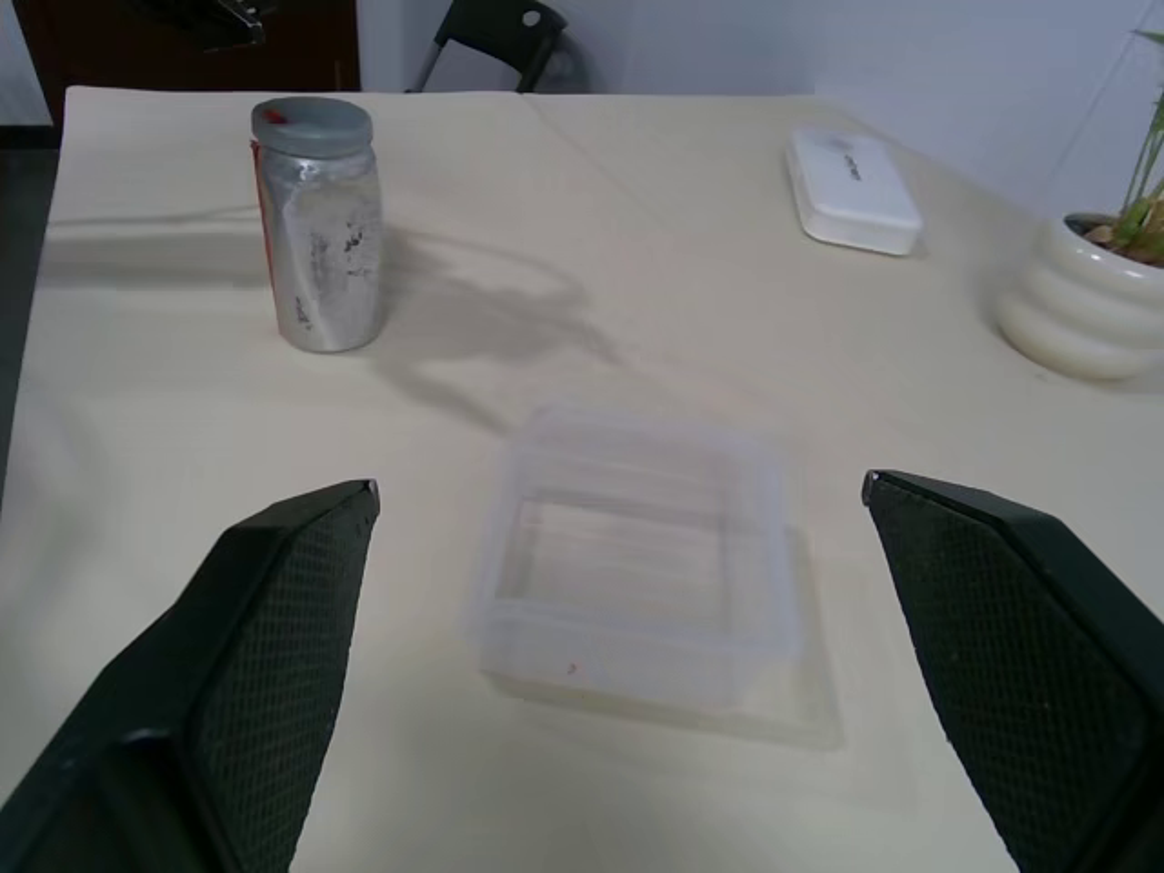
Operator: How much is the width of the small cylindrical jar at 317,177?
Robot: Approx. 5.0 cm.
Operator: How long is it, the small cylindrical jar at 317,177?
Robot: Approx. 11.7 cm.
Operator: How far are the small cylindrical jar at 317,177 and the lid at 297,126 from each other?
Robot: Approx. 2.1 cm.
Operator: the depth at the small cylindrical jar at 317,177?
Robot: Approx. 29.9 cm.
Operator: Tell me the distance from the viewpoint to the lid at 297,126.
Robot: Approx. 29.3 cm.
